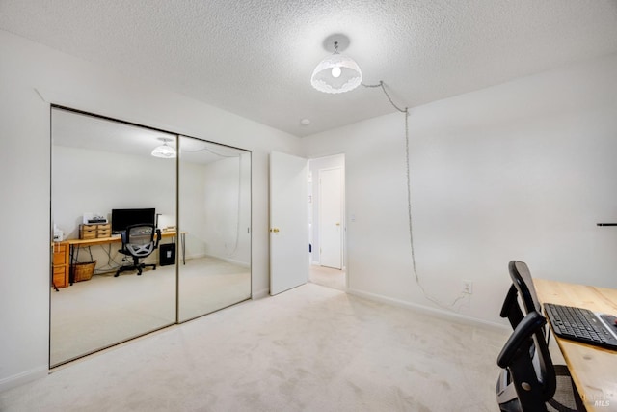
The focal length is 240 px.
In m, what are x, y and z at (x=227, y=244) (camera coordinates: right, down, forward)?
(-1.10, 0.52, 3.18)

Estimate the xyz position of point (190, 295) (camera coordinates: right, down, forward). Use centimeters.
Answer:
(-138, 105, 276)

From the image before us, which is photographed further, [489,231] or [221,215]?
[221,215]

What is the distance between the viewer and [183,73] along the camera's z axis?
7.13 ft

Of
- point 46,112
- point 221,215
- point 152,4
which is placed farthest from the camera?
point 221,215

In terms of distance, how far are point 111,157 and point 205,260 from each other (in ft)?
4.83

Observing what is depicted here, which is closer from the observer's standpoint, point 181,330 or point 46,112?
point 46,112

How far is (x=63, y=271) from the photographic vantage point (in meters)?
1.96

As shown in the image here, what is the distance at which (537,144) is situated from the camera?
221 cm

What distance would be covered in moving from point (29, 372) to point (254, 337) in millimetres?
1605

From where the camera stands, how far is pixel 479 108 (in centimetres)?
249

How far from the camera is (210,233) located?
2.98m

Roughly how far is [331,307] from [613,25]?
3382mm

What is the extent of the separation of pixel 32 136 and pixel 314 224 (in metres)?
4.16

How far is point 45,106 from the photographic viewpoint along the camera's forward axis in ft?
5.86

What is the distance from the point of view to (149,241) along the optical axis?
8.68ft

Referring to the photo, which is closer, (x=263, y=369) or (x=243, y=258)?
(x=263, y=369)

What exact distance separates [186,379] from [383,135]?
3226 millimetres

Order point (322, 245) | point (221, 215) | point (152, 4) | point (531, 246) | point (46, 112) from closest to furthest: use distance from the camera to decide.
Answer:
point (152, 4)
point (46, 112)
point (531, 246)
point (221, 215)
point (322, 245)

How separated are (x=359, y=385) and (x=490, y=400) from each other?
0.83 meters

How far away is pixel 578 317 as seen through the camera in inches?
43.3

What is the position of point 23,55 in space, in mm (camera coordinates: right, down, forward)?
(-2056, -1086, 1706)

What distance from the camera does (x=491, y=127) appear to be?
243 cm
